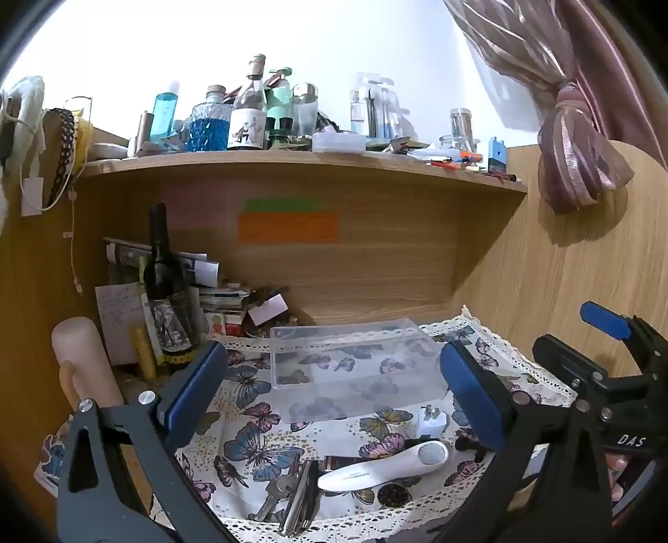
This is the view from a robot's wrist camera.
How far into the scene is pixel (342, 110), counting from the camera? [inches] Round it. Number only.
19
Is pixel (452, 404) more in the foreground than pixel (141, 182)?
Yep.
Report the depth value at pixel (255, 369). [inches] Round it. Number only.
16
